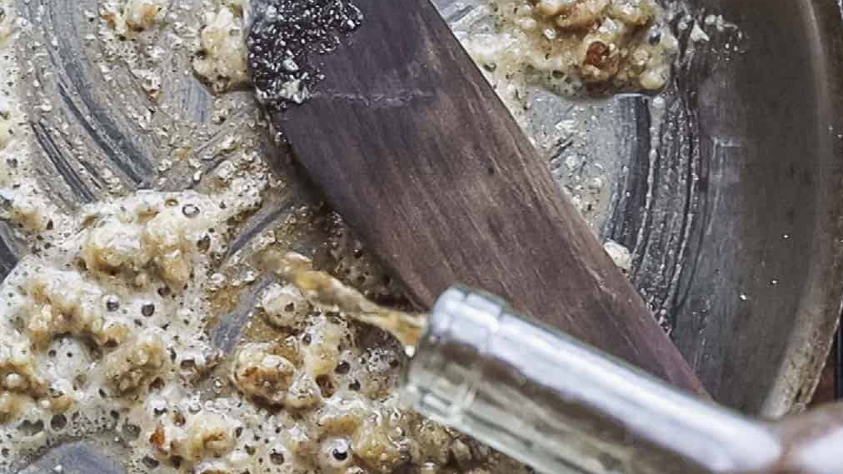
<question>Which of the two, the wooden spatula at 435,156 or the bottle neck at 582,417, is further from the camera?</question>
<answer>The wooden spatula.</answer>
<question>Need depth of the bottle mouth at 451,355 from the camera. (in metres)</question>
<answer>Around 0.407 metres.</answer>
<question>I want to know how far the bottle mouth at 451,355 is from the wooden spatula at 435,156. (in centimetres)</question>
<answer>Around 17.5 centimetres.</answer>
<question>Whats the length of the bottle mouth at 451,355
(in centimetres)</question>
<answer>Around 2.7 centimetres.</answer>
